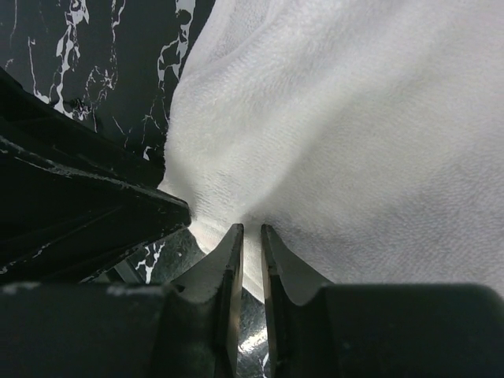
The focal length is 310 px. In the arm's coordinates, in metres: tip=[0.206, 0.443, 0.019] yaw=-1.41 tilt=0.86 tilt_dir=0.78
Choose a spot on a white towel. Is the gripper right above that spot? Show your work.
White towel: pixel (339, 122)
Spot straight below the gripper: (252, 231)
Gap right in the image ~ 0.042 m
Gap up in the image ~ 0.051 m
Image right, in the arm's axes = (cos(yaw), sin(yaw)) = (cos(-1.41), sin(-1.41)) = (0.160, -0.987)
Image up, in the arm's axes = (-sin(yaw), cos(yaw)) = (0.987, 0.160)
Move = gap right * image right + gap up * image up = 0.042 * (0.160, -0.987) + 0.051 * (0.987, 0.160) = (0.057, -0.033) m
Goal = tip + move = (0.206, 0.443) + (0.057, -0.033) = (0.263, 0.410) m
Length of the move = sqrt(0.057**2 + (-0.033)**2) = 0.066 m
Lined up (within 0.02 m)? 0.066 >= 0.02, so no
